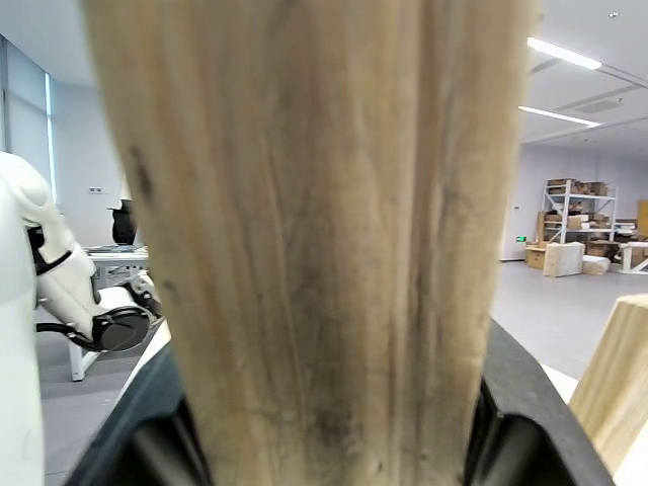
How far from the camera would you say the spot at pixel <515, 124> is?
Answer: 0.043 m
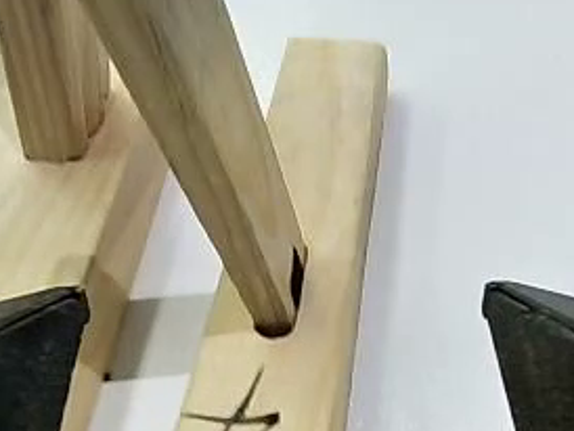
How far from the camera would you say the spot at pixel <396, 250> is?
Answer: 0.190 m
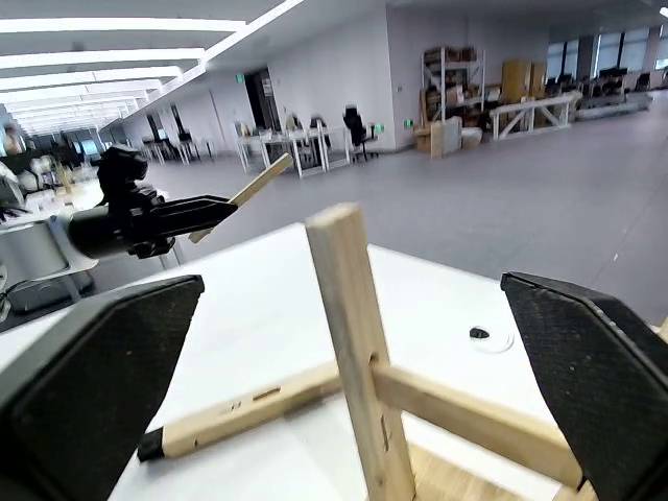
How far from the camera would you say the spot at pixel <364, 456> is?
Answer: 0.211 m
